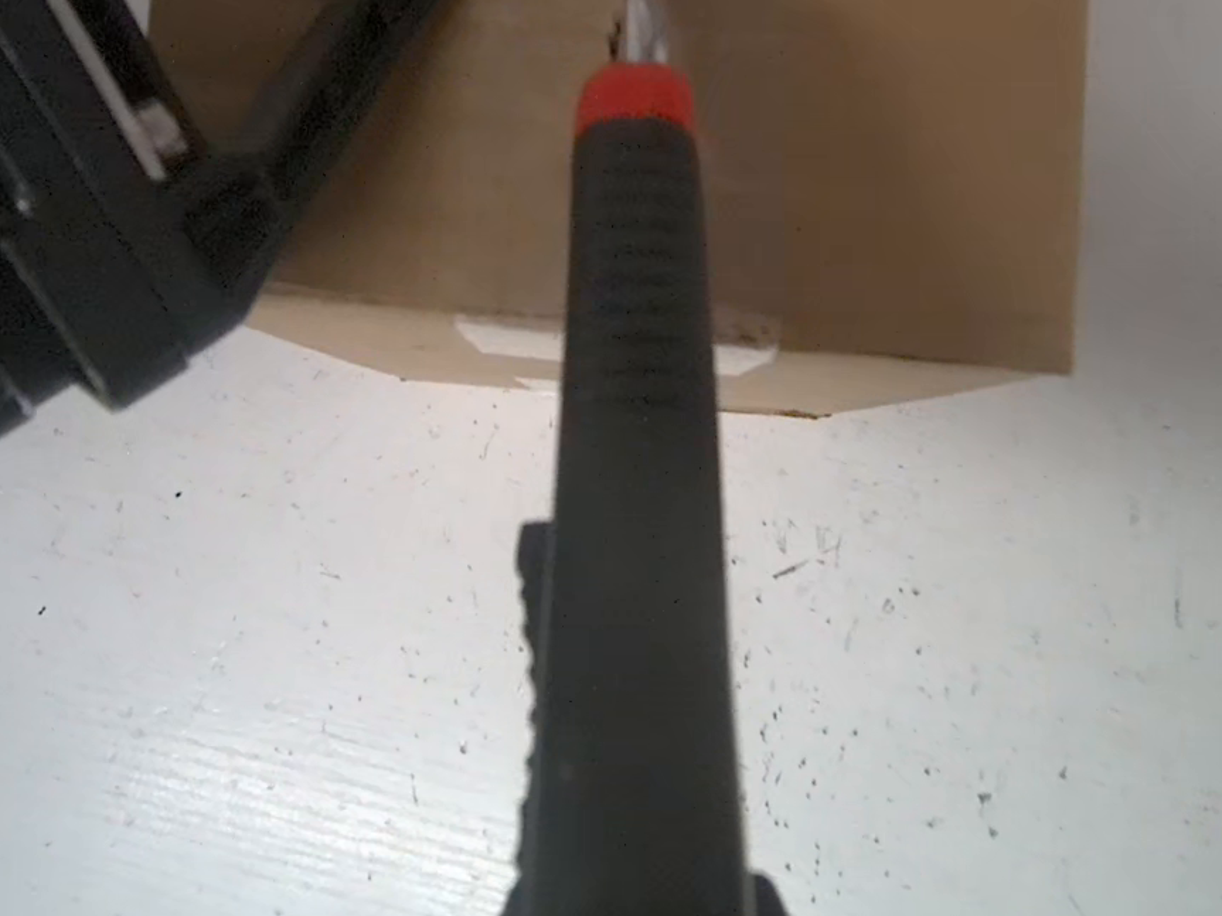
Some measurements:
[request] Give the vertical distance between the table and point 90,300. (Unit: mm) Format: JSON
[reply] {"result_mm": 198}
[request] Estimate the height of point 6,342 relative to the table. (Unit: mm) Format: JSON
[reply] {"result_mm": 195}
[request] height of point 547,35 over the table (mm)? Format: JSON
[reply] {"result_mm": 164}
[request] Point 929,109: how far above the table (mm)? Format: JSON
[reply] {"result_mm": 164}
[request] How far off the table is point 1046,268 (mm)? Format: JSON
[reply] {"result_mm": 165}
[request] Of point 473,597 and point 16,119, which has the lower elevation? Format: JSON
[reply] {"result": "point 473,597"}
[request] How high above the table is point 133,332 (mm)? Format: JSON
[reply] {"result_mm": 195}
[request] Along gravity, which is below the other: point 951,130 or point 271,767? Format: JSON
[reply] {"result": "point 271,767"}
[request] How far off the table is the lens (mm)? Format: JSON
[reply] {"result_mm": 293}
